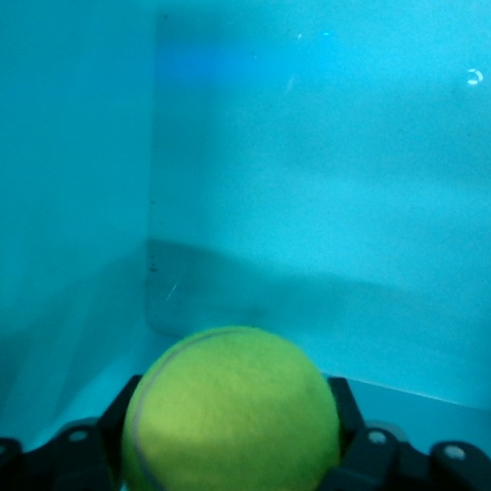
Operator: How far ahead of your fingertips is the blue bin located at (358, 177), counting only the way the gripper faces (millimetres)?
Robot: Projected onto the approach axis, the distance from the fingertips to the blue bin located at (358, 177) comes to 6 millimetres.
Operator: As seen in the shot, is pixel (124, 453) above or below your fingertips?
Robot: In the shot, pixel (124, 453) is below the fingertips.
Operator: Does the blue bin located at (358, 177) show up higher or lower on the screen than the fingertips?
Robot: In the image, the blue bin located at (358, 177) appears higher than the fingertips.
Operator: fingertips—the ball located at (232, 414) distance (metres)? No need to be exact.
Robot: The Euclidean distance from the gripper fingertips to the ball located at (232, 414) is 0.05 metres.
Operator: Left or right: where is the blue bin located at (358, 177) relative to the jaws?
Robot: With respect to the fingers, the blue bin located at (358, 177) is located on the right.
